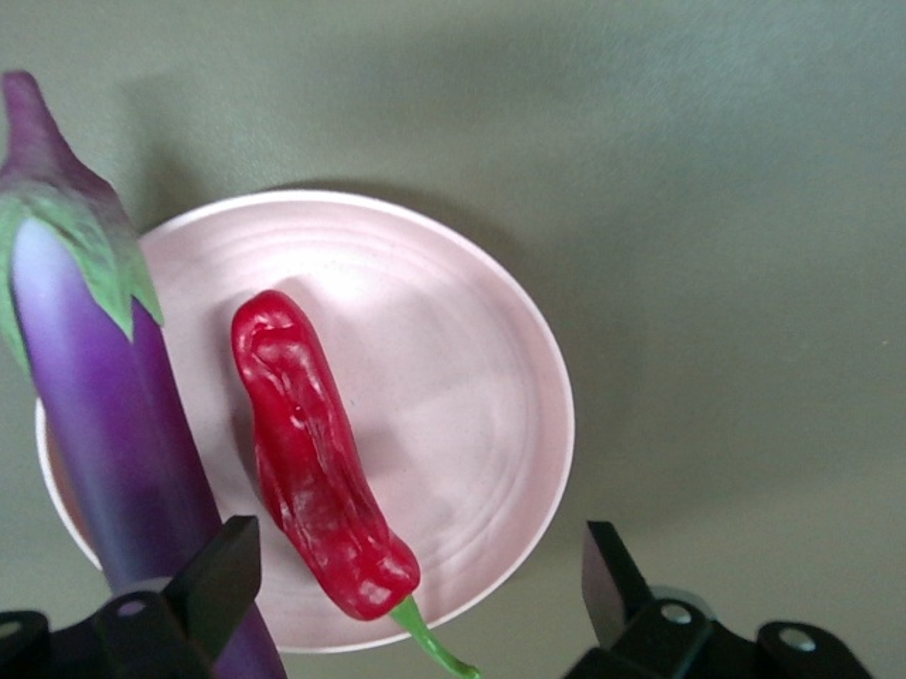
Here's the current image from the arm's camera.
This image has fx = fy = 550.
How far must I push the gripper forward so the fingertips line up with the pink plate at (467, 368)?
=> 6.8 centimeters ahead.
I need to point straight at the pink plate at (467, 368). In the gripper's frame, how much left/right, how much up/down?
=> Move 1.4 centimeters to the right and 4.7 centimeters up.
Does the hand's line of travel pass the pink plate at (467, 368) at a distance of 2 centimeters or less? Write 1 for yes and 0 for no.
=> 0
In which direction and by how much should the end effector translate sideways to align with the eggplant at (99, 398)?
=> Roughly 9.3 centimeters to the left.
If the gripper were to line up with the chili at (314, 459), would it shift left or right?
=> Left, I think.
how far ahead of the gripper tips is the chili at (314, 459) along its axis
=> 4.1 centimeters along the approach axis.
